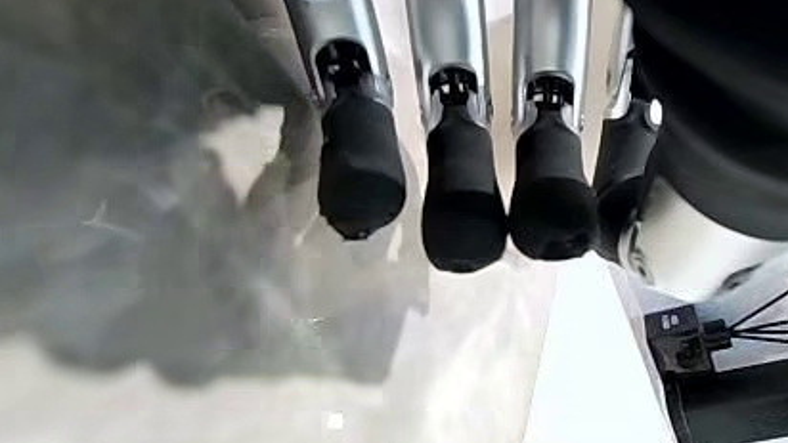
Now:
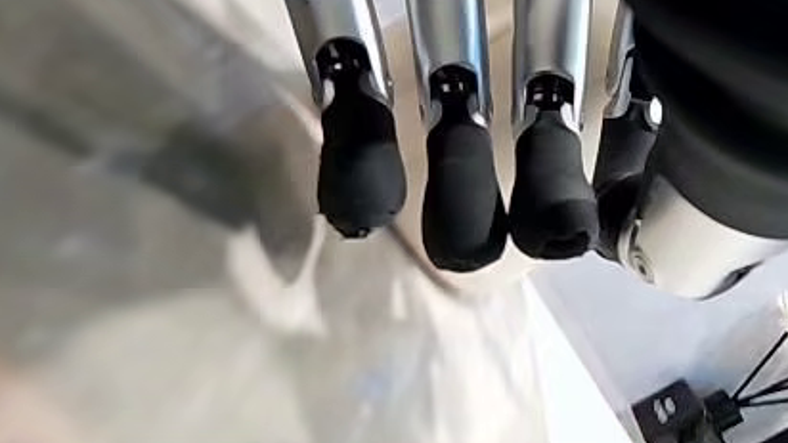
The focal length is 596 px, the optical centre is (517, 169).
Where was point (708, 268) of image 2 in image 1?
on the gripper
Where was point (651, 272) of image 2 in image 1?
on the gripper
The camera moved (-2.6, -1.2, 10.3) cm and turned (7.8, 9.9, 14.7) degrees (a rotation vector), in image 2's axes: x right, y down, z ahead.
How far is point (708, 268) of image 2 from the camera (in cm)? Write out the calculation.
Match in image 1: it moves with the camera, so can't triangulate
Depth ≈ 10.9 cm
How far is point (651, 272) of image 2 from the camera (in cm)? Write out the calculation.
Match in image 1: it moves with the camera, so can't triangulate
Depth ≈ 12.3 cm
